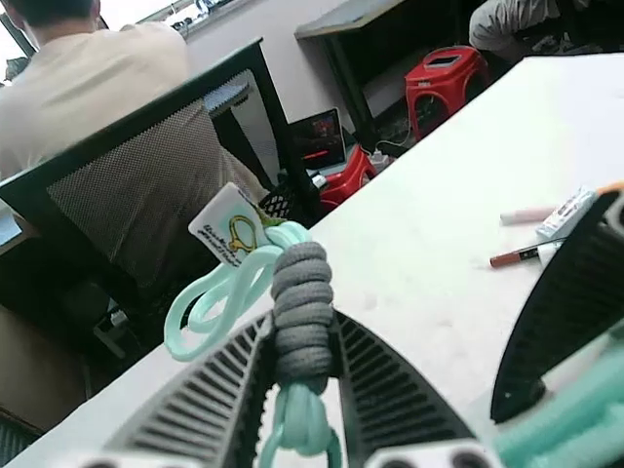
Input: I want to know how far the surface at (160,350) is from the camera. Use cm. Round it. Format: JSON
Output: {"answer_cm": 54}
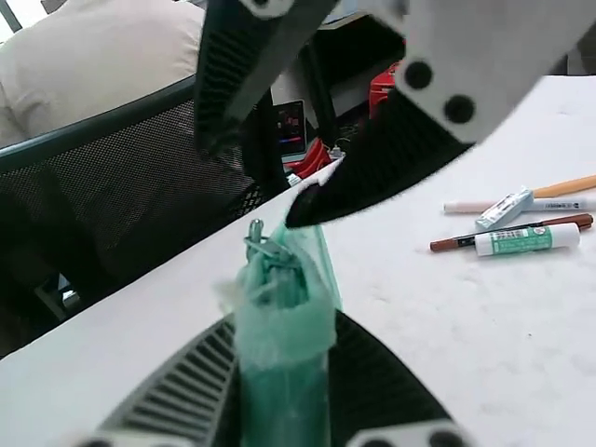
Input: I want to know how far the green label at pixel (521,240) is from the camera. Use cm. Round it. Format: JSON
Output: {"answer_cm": 37}
